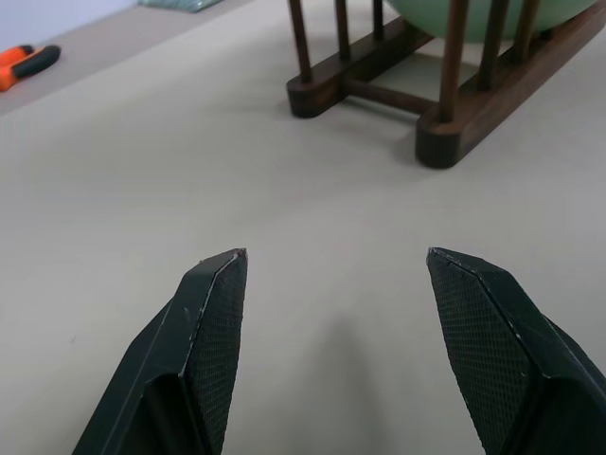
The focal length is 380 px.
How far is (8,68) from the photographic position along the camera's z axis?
1.203ft

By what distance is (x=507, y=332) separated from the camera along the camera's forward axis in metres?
0.064

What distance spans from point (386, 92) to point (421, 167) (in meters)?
0.053

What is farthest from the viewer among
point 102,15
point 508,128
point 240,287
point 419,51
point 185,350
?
point 102,15

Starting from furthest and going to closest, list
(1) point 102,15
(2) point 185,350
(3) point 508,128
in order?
1. (1) point 102,15
2. (3) point 508,128
3. (2) point 185,350

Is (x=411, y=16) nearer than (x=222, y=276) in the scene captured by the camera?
No

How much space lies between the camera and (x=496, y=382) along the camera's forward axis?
0.068 m

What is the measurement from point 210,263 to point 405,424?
0.068 meters

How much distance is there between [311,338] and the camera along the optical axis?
125 mm

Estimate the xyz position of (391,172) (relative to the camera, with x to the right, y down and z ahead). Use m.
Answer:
(0.044, -0.029, 0.190)

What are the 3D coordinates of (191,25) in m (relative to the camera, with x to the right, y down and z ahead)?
(-0.129, -0.236, 0.426)

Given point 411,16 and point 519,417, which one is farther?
point 411,16

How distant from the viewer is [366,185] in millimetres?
185

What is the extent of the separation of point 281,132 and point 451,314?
0.561 feet

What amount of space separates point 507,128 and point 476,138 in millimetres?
29

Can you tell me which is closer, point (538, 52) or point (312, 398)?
point (312, 398)

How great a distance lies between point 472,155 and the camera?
7.51 inches

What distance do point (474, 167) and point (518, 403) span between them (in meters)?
0.145

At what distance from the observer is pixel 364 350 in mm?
120

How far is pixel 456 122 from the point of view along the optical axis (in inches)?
6.84

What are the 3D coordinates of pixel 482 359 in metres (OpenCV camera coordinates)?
(0.035, 0.026, 0.073)

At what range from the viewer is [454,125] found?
0.567 ft

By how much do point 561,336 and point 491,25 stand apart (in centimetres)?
15.9
